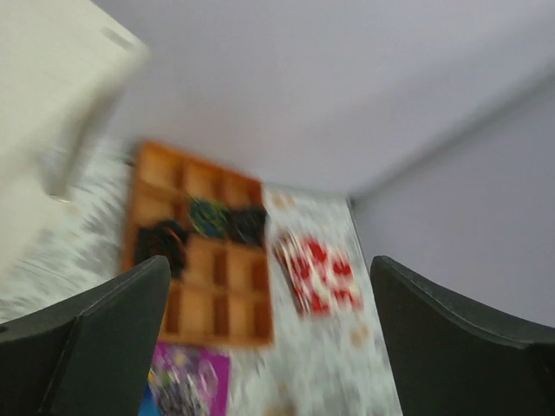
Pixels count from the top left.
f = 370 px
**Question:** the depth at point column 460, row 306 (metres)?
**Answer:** 0.090

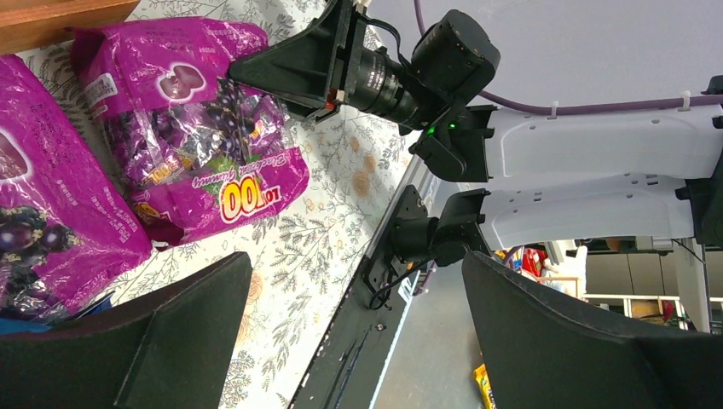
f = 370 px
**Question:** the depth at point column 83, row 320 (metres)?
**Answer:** 0.079

